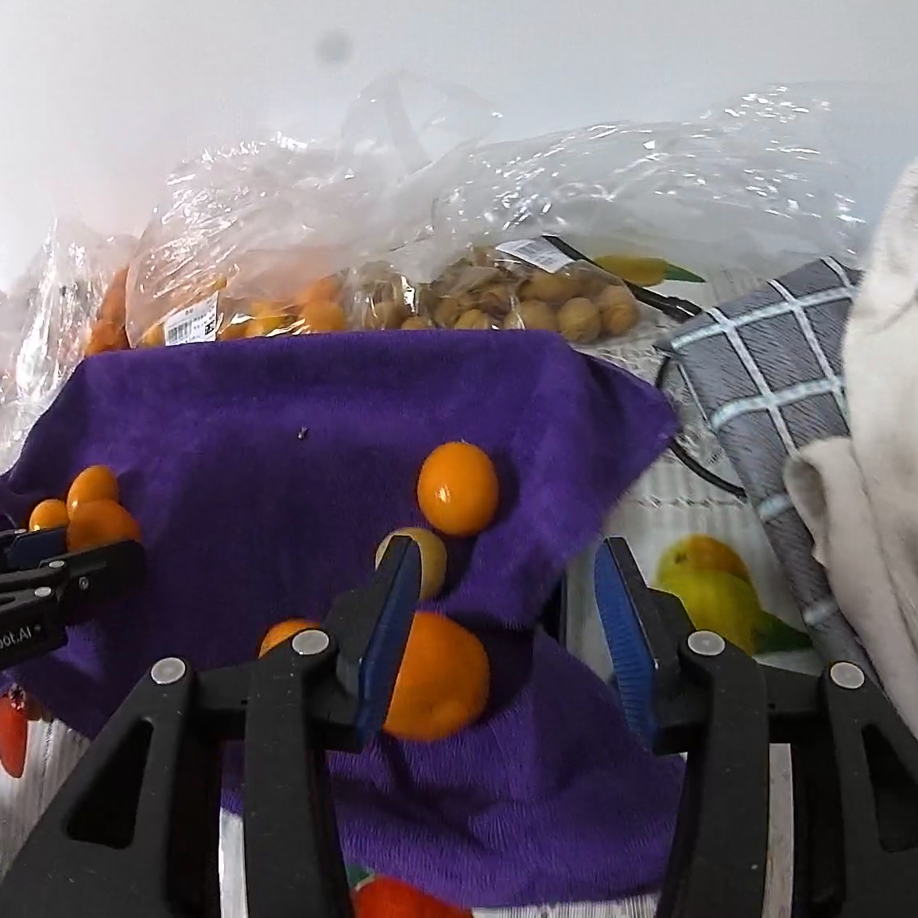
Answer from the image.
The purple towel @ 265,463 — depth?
22.0 cm

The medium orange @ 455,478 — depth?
17.8 cm

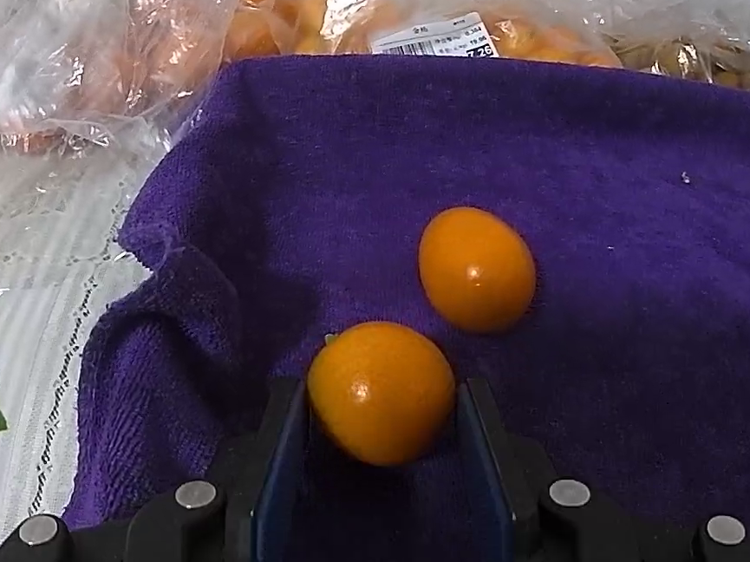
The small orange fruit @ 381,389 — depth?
10.7 cm

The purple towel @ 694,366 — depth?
14.6 cm

